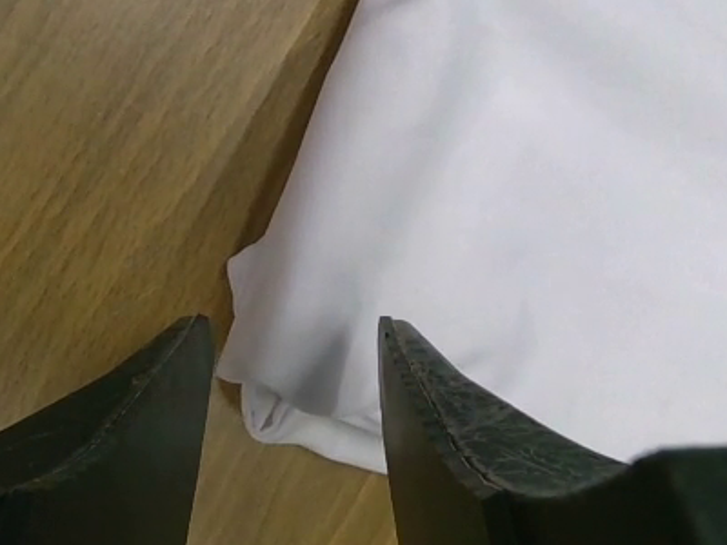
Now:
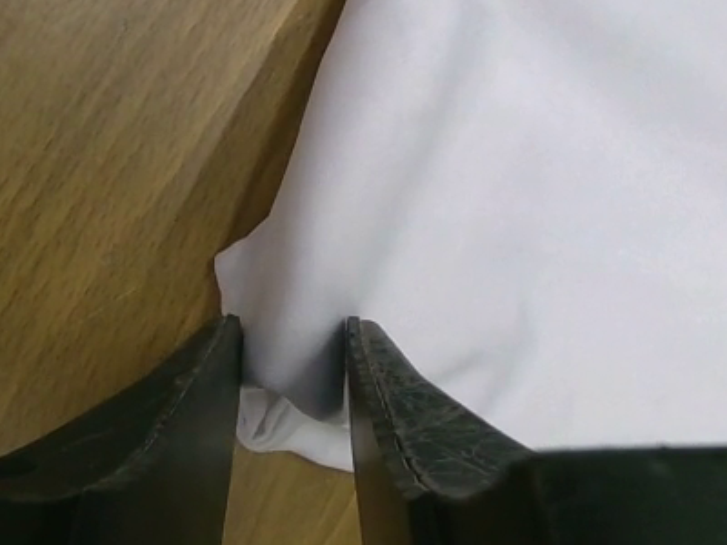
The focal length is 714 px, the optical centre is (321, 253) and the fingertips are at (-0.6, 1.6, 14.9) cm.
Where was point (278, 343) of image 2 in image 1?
[281, 343]
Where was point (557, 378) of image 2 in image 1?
[558, 380]
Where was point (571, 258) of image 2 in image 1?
[572, 264]
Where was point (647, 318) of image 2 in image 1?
[650, 323]
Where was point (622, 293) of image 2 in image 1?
[624, 298]
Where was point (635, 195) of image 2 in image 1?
[635, 203]
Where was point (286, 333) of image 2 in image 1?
[288, 333]
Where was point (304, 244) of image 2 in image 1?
[305, 250]
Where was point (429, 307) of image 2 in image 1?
[430, 310]
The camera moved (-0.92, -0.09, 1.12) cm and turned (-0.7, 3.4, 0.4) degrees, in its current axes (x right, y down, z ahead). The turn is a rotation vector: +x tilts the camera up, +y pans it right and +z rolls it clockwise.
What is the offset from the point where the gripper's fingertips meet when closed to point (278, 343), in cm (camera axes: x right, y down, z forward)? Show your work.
Same point in image 1: (281, 343)
Lens distortion: small
With the camera's turn undone = (281, 343) rotated by (0.7, -3.4, -0.4) degrees = (239, 335)
Parallax in x = 239 - 278 = -39 px
Pixels from centre = 239 - 321 = -82 px
Depth = (focal length * move right - pixels from centre * move ahead) / parallax = (714 * (-0.92) - (-82) * 1.12) / (-39) = (-656.88 - (-91.84)) / (-39) = -565.04 / (-39) = 14.5 cm
Right of the camera = (x - centre x) * depth / focal length = (278 - 321) * 14.5 / 714 = -0.9 cm
Down from the camera = (y - centre y) * depth / focal length = (343 - 253) * 14.5 / 714 = 1.8 cm
From the fingertips = (right, down, depth) - fingertips = (-0.9, 1.8, 14.5) - (-0.6, 1.6, 14.9) = (-0.3, 0.2, -0.4) cm
Between the fingers? yes
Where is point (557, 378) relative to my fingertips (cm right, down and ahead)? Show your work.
Same point in image 1: (558, 380)
Lens distortion: small
With the camera's turn undone = (558, 380) rotated by (0.7, -3.4, -0.4) degrees = (512, 367)
Parallax in x = 512 - 557 = -45 px
Pixels from centre = 512 - 321 = 191 px
Depth = (focal length * move right - pixels from centre * move ahead) / parallax = (714 * (-0.92) - 191 * 1.12) / (-45) = (-656.88 - 213.92) / (-45) = -870.8 / (-45) = 19.4 cm
Right of the camera = (x - centre x) * depth / focal length = (557 - 321) * 19.4 / 714 = 6.4 cm
Down from the camera = (y - centre y) * depth / focal length = (378 - 253) * 19.4 / 714 = 3.4 cm
From the fingertips = (right, down, depth) - fingertips = (6.4, 3.4, 19.4) - (-0.6, 1.6, 14.9) = (7.0, 1.8, 4.5) cm
Between the fingers? no
